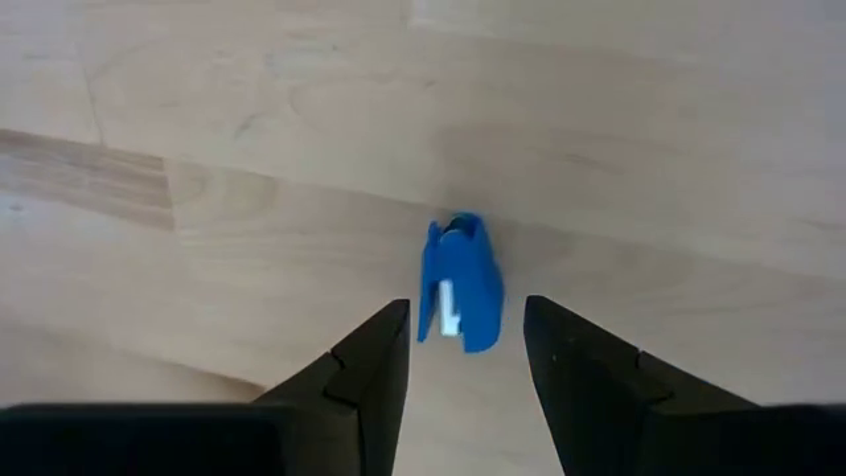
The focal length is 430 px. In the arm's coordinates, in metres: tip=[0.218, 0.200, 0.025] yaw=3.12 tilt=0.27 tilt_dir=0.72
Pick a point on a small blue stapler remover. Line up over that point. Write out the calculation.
Small blue stapler remover: at (461, 288)
Where the gripper would land: (470, 291)
Offset right in the picture ≈ -0.002 m
Offset up in the picture ≈ 0.001 m
Picture right, in the arm's axes = (cos(yaw), sin(yaw)) = (cos(3.12), sin(3.12)) = (-1.000, 0.022)
Picture up, in the arm's axes = (-sin(yaw), cos(yaw)) = (-0.022, -1.000)
Move = offset right × picture right + offset up × picture up = -0.002 × (-1.000, 0.022) + 0.001 × (-0.022, -1.000) = (0.002, -0.001) m
Target = tip + move = (0.218, 0.200) + (0.002, -0.001) = (0.220, 0.199) m
Distance to move = √(0.002² + (-0.001)²) = 0.002 m
Lined up to begin with (within 0.02 m)? 0.002 < 0.02, so yes
